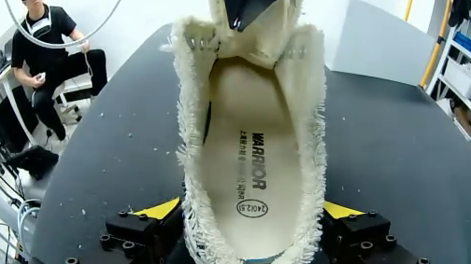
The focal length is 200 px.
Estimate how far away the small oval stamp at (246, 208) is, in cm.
11.0
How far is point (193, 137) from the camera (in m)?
0.095
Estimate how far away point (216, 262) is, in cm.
6.9
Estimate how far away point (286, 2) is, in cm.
10.9
